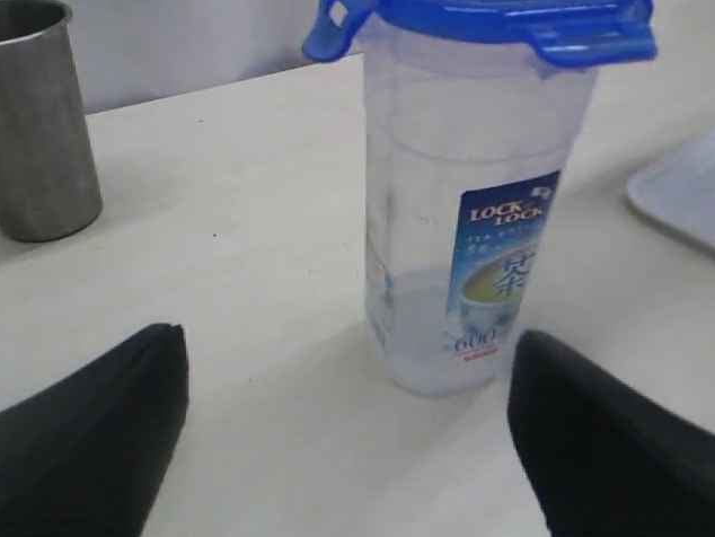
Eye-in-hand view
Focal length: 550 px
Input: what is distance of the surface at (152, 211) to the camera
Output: 37.5 cm.
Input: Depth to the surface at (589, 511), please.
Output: 8.7 cm.
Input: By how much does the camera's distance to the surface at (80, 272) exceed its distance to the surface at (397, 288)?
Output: 10.2 cm.
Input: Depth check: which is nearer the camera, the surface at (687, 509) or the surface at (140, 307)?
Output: The surface at (687, 509).
